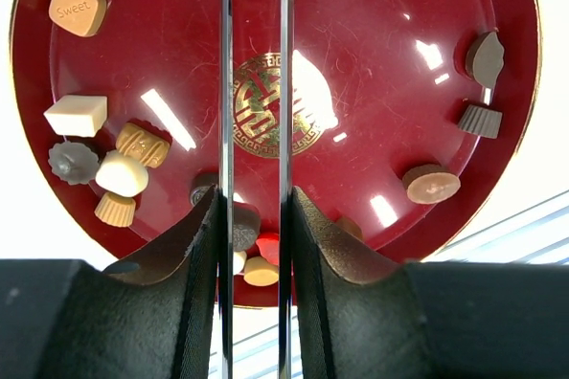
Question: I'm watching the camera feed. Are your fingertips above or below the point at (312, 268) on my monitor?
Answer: above

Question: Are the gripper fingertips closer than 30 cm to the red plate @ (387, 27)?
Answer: yes

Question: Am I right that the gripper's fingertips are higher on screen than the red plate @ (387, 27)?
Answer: no

